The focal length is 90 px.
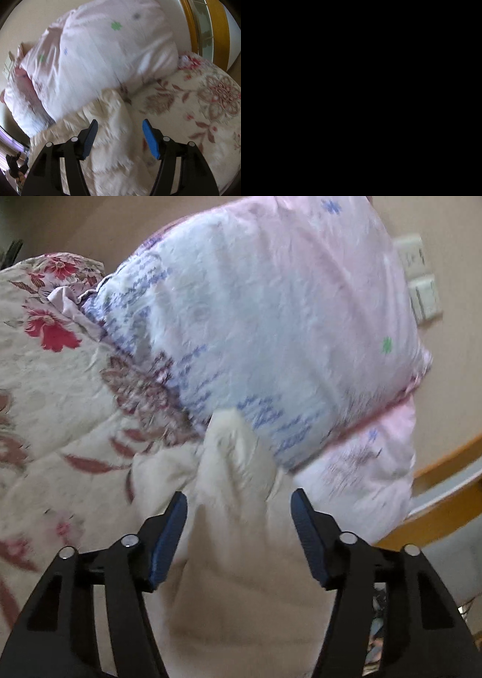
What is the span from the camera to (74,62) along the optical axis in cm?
18.1

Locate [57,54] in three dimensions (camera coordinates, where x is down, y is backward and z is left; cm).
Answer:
(-12.0, -19.0, 17.2)

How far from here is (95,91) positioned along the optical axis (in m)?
0.216

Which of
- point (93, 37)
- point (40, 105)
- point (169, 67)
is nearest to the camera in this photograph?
point (93, 37)

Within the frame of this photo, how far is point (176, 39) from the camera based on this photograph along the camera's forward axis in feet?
0.896

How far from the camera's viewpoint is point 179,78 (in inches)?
8.96

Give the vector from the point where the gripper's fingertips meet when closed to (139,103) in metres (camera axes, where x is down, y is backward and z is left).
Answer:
(-0.022, -0.117, -0.052)

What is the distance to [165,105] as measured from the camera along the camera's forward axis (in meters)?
0.205

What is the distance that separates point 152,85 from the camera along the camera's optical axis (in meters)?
0.262

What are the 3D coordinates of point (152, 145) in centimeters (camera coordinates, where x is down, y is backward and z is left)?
(4.6, -7.6, -3.2)

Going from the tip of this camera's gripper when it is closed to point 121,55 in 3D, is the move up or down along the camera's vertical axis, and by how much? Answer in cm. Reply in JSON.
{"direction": "up", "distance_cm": 12.2}

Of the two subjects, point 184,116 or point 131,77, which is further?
point 131,77

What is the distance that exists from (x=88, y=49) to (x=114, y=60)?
6.1cm

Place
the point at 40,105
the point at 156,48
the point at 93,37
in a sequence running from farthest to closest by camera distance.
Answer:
the point at 40,105 > the point at 156,48 > the point at 93,37

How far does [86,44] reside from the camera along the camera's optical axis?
16.1 centimetres

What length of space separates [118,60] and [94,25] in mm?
97

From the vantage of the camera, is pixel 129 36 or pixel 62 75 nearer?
pixel 129 36

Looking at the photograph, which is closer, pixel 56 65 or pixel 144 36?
pixel 144 36

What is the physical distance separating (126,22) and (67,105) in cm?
25.7

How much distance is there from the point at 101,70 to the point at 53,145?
0.540ft

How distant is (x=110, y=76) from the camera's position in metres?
0.197

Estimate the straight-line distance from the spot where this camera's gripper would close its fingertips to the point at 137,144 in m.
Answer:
0.087

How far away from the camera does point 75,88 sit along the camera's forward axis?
0.685 ft

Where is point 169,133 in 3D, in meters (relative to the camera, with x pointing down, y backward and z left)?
(0.074, -0.159, -0.100)

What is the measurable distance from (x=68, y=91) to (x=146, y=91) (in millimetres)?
215

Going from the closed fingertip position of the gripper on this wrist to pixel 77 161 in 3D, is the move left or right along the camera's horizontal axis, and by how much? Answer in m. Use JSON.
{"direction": "left", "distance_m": 0.032}

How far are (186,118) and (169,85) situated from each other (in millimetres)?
109
